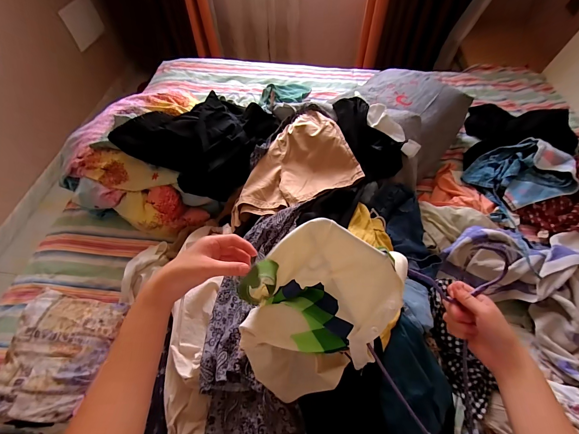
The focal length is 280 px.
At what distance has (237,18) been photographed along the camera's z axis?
6.719 ft

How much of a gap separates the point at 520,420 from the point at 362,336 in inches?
7.59

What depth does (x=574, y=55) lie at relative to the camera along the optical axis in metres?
1.280

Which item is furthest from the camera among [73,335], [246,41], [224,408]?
[246,41]

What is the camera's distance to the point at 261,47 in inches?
86.11

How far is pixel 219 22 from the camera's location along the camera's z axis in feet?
6.616

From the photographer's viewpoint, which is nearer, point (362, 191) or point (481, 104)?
point (362, 191)

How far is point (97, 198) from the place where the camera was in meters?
0.927

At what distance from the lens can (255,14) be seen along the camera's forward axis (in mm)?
2016

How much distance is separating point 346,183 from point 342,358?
469mm

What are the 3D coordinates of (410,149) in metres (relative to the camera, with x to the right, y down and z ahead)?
(0.359, -0.199, 0.836)

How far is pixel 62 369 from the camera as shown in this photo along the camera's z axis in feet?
2.174

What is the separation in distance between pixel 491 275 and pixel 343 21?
6.339ft

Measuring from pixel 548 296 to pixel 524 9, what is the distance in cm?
189.3

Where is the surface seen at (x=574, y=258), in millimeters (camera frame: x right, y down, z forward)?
(788, 114, 777)

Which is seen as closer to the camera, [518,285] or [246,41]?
[518,285]

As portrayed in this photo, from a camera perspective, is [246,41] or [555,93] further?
[246,41]

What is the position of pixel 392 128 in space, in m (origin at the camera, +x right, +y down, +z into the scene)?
(0.309, -0.267, 0.849)

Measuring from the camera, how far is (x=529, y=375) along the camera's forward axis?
34.0 centimetres

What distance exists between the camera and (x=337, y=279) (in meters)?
0.421

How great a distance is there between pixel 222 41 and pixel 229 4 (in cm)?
23.5

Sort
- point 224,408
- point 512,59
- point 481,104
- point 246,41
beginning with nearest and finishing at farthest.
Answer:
point 224,408 → point 481,104 → point 512,59 → point 246,41

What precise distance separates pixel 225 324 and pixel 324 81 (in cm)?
130.3
